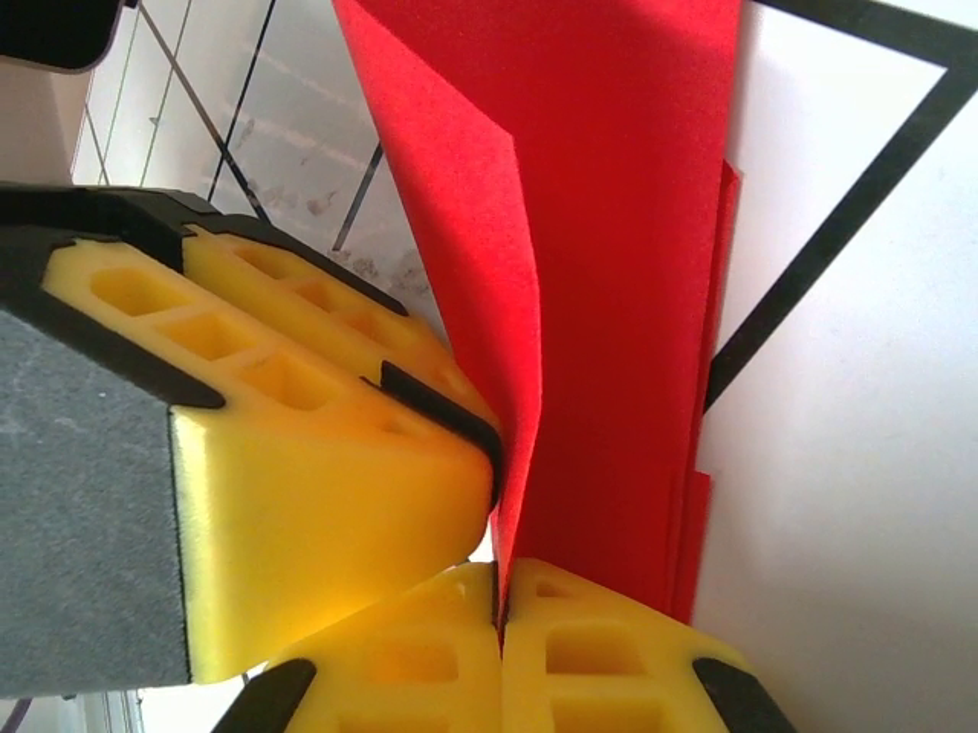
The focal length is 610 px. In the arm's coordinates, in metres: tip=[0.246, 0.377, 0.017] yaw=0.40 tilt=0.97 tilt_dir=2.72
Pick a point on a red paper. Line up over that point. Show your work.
Red paper: at (552, 133)
Spot straight below the gripper: (501, 595)
Gap right in the image ~ 0.015 m
Gap up in the image ~ 0.071 m
Image right, in the arm's axes = (cos(yaw), sin(yaw)) = (cos(0.40), sin(0.40)) = (0.921, 0.389)
Image up, in the arm's axes = (-sin(yaw), cos(yaw)) = (-0.389, 0.921)
Move = gap right * image right + gap up * image up = 0.015 * (0.921, 0.389) + 0.071 * (-0.389, 0.921) = (-0.014, 0.071) m
Target = tip + move = (0.246, 0.377) + (-0.014, 0.071) = (0.232, 0.448) m
Length of the move = sqrt((-0.014)**2 + 0.071**2) = 0.072 m
Already lined up (within 0.02 m)? 0.072 >= 0.02, so no
